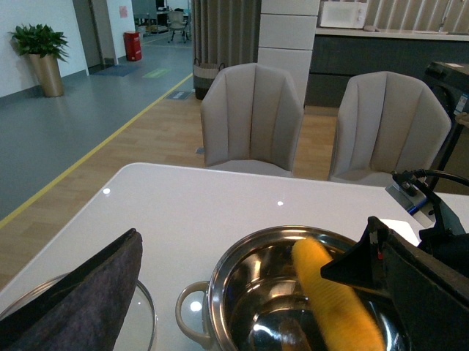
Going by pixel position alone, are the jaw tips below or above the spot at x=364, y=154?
In the frame, the jaw tips are below the spot at x=364, y=154.
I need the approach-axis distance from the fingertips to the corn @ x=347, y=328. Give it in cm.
The gripper's remaining advance to be level with the corn @ x=347, y=328 is 8.7 cm.
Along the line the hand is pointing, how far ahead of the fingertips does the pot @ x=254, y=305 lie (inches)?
For the fingertips to be even with the pot @ x=254, y=305, the arm must advance 7.2 in.
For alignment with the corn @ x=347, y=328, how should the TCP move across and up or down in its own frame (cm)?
The alignment correction needed for the corn @ x=347, y=328 in the tool frame is 9.8 cm to the right and 18.8 cm down.
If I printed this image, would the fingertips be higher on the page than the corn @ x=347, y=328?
Yes.
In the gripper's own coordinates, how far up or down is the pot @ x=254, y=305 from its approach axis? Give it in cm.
In the end effector's frame, the vertical correction needed to align with the pot @ x=254, y=305 is 28.2 cm down.
